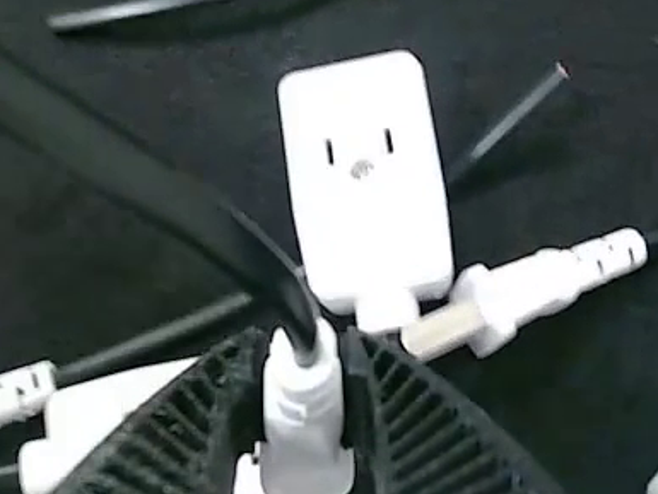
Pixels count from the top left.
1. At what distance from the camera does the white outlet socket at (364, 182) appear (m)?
0.153 meters
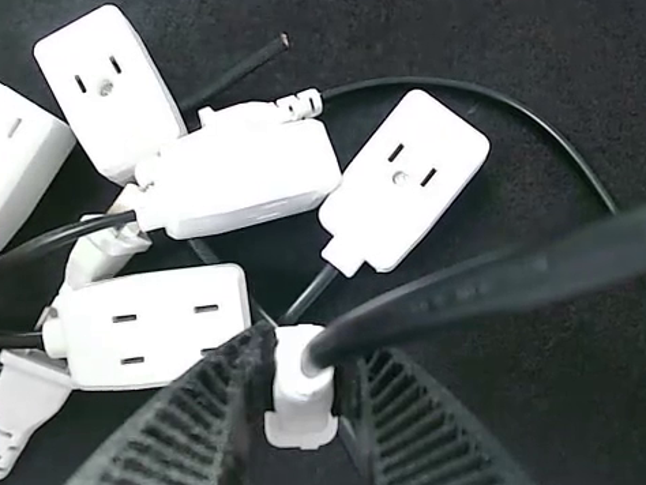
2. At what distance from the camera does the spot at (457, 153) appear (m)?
0.177 meters
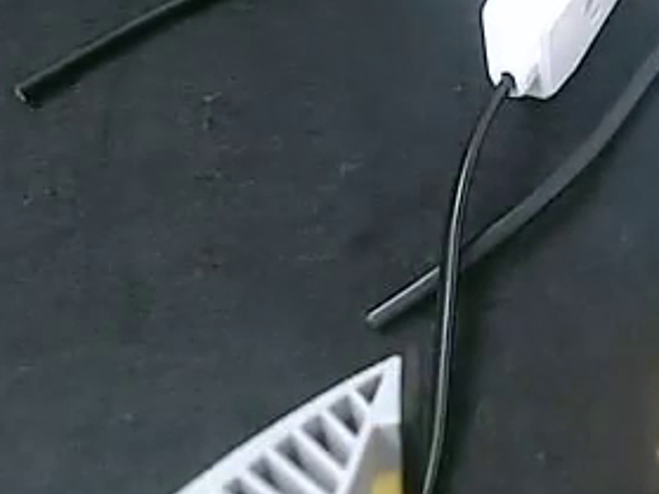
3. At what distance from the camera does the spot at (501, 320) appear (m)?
0.240 meters
